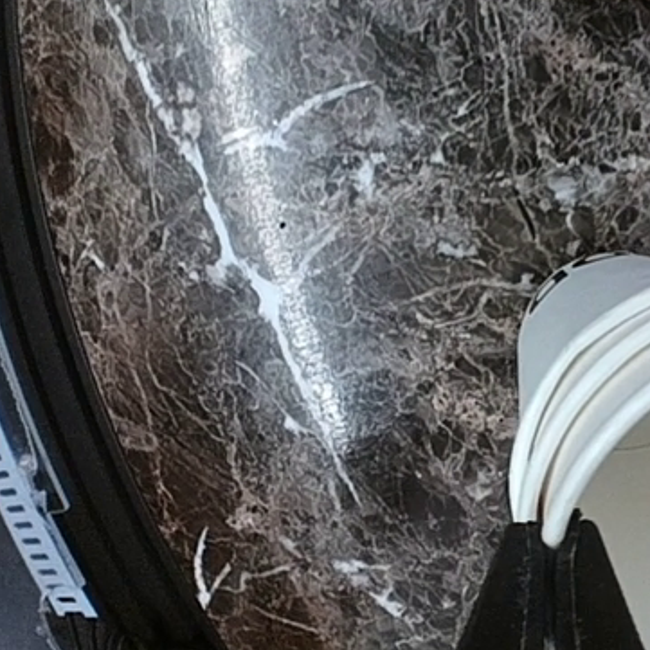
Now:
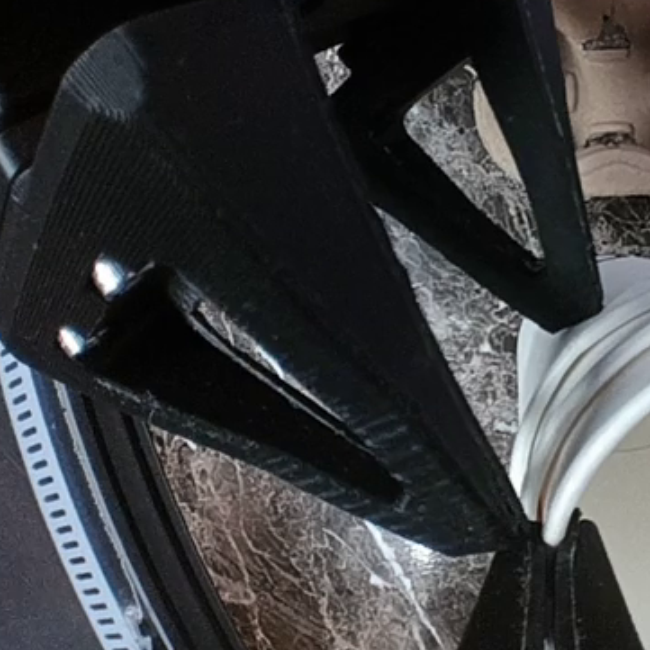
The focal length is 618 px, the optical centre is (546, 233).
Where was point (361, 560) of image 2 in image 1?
[276, 400]
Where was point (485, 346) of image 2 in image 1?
[437, 156]
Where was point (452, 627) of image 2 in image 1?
[373, 483]
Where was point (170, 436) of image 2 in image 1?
[76, 253]
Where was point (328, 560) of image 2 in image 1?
[240, 399]
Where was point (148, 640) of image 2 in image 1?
[43, 494]
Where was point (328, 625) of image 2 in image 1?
[236, 476]
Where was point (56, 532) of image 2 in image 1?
out of view
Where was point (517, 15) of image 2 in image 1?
moved
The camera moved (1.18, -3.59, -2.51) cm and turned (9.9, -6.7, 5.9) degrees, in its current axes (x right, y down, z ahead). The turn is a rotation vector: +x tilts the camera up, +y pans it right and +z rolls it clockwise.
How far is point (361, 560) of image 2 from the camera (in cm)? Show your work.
Match in image 1: (276, 400)
Lens distortion: too large to triangulate
Estimated depth ≈ 26.7 cm
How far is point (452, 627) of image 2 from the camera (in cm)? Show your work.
Match in image 1: (373, 483)
Lens distortion: too large to triangulate
Estimated depth ≈ 26.2 cm
